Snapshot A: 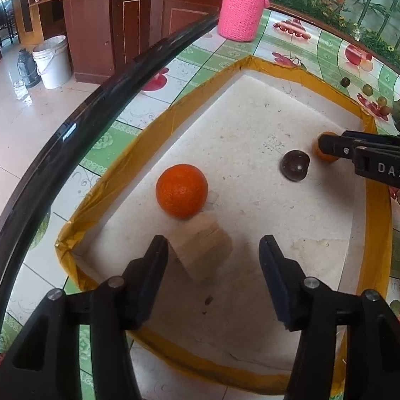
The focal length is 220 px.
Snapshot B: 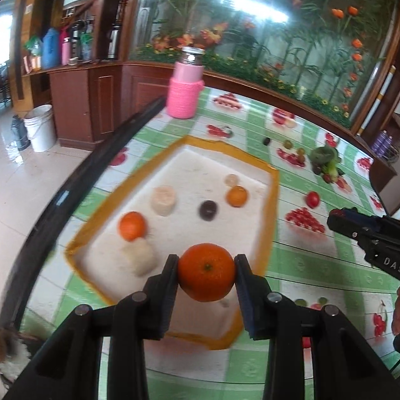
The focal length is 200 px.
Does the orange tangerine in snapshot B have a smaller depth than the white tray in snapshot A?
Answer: yes
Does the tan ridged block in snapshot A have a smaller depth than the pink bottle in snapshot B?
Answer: yes
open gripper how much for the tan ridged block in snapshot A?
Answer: ~2.8 centimetres
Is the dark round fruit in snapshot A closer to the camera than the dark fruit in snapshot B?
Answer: yes
